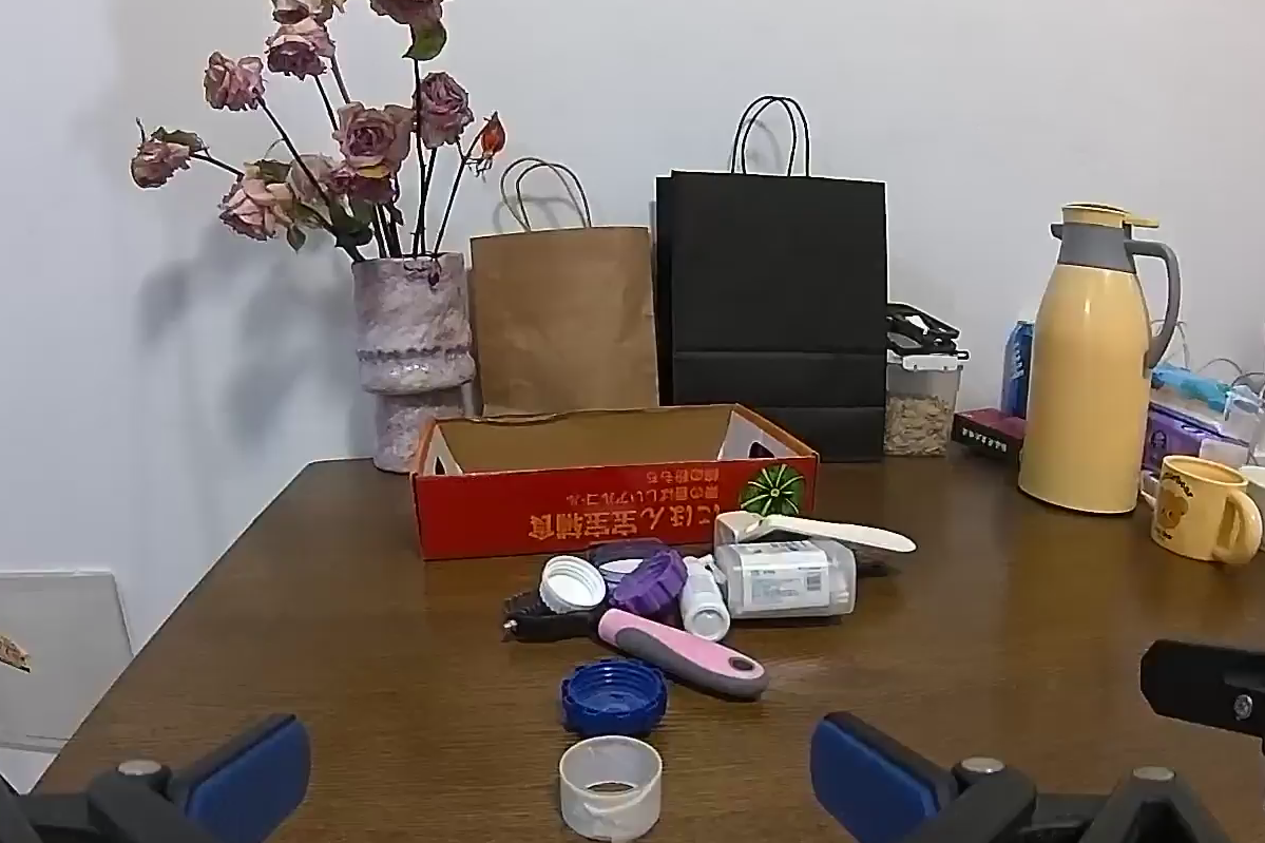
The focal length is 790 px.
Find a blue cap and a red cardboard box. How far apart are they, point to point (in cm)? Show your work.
Blue cap: pixel (605, 695), depth ≈ 39.3 cm
Red cardboard box: pixel (569, 481), depth ≈ 60.1 cm
Gap in the image plane ≈ 12.1 cm
Depth gap = 60.1 − 39.3 = 20.8 cm
Straight-line distance = √(gap in the image plane² + depth gap²) = √(12.1² + 20.8²) = 24.1 cm
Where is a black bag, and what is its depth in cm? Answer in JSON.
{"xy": [768, 267], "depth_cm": 80.6}
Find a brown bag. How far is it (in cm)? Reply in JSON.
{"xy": [563, 305], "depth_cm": 85.8}
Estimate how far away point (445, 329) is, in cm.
81.4
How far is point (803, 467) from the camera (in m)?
0.619
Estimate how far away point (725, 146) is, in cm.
85.7
